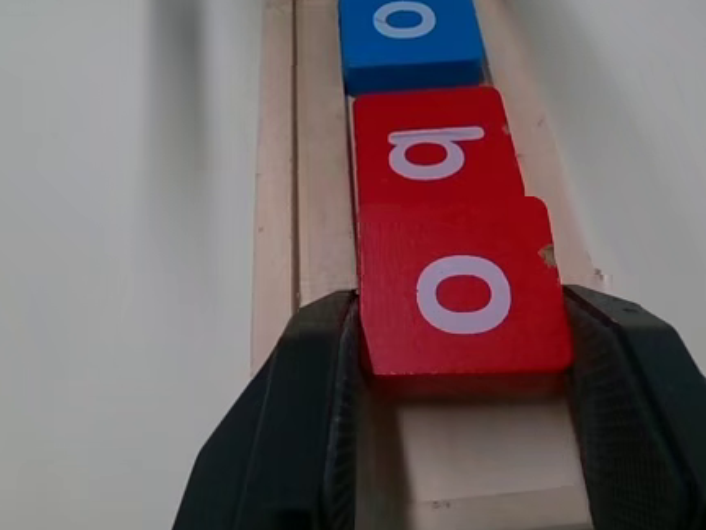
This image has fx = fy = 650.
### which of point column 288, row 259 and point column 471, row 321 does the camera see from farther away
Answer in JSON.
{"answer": "point column 288, row 259"}

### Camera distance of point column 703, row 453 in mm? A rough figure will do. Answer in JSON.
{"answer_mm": 61}

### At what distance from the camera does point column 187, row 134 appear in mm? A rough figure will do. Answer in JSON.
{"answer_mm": 155}

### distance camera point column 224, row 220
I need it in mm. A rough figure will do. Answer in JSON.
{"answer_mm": 140}

